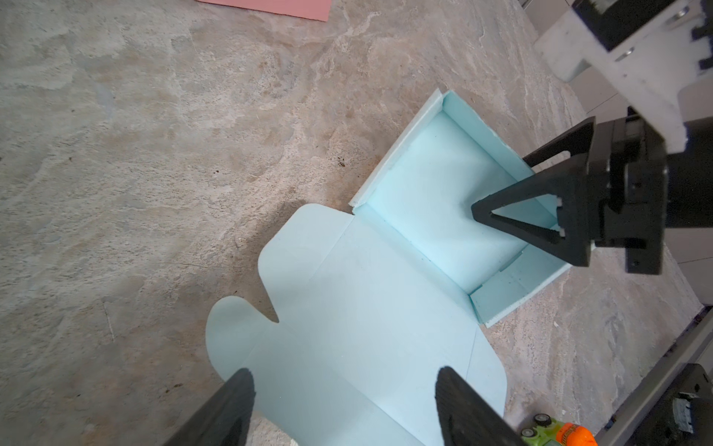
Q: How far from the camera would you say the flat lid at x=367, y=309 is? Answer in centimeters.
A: 19.6 centimeters.
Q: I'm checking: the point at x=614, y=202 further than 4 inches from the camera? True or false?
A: True.
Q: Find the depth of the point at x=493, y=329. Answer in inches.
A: 10.0 inches.
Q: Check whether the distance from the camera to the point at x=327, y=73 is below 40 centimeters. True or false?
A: True.
